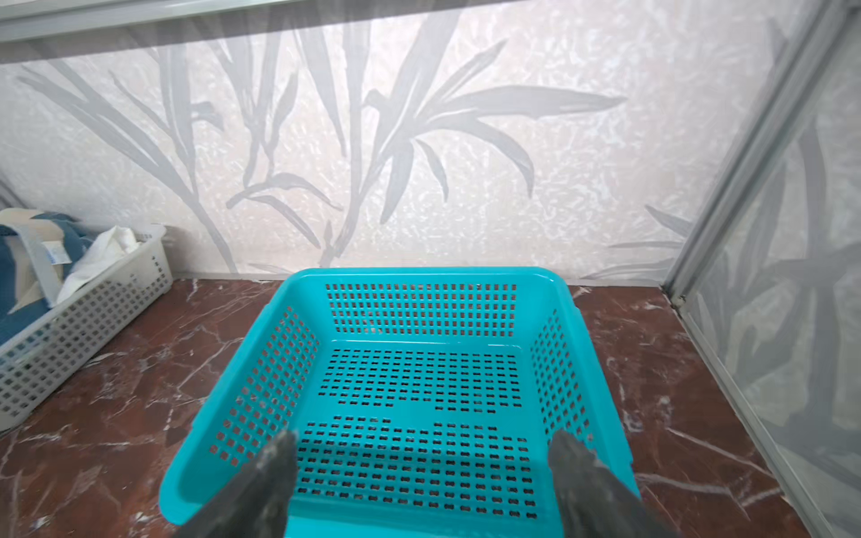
Operator: How far the fingers are from the teal basket at (x=420, y=274)?
Robot: 11.7 in.
